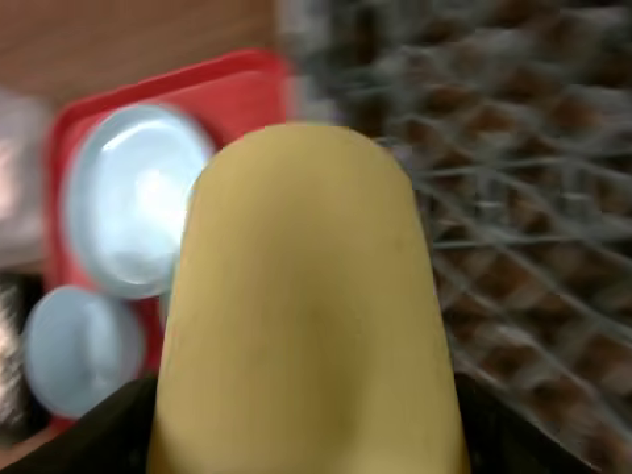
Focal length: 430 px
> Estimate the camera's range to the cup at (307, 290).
Roughly 7.3 cm from the viewpoint.
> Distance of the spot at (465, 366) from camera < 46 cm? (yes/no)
yes
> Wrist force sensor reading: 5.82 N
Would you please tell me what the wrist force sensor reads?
The wrist force sensor reads 5.82 N.
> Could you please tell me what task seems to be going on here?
The robot seems to be handling dishes, perhaps moving them to or from a wire rack.
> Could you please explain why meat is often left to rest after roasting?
Resting lets the juices settle back through the meat, so less is lost when it is carved.
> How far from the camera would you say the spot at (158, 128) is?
Roughly 40.8 cm from the viewpoint.
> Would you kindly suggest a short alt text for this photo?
Blurry close-up of a kitchenware scene
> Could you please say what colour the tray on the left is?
The tray on the left is red.
